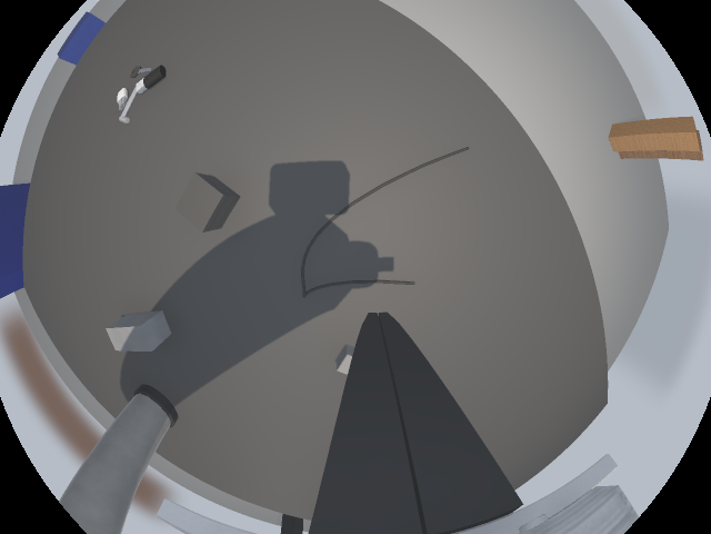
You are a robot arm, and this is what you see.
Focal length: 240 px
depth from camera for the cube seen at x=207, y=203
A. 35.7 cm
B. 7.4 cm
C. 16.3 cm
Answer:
C
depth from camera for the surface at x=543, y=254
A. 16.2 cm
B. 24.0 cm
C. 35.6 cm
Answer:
B
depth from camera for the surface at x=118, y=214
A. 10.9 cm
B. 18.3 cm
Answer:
B
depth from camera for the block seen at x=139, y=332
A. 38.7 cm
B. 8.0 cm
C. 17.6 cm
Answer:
C
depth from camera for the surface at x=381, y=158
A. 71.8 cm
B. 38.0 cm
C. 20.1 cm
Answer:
C
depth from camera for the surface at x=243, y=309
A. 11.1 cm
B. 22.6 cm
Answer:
B
